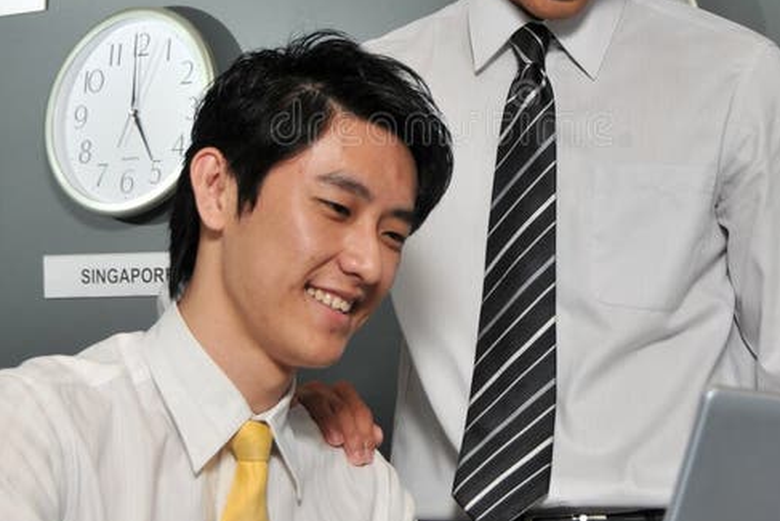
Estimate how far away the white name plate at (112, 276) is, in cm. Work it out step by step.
Endpoints: (42, 277), (166, 273)
Physical span ≈ 25.7 cm
Apparent span = sqrt((166 - 42)^2 + (277 - 273)^2) = 124 px
Focal length ≈ 1630 px
Depth = focal length * physical span / apparent span = 1630 * 25.7 / 124 = 337.8 cm
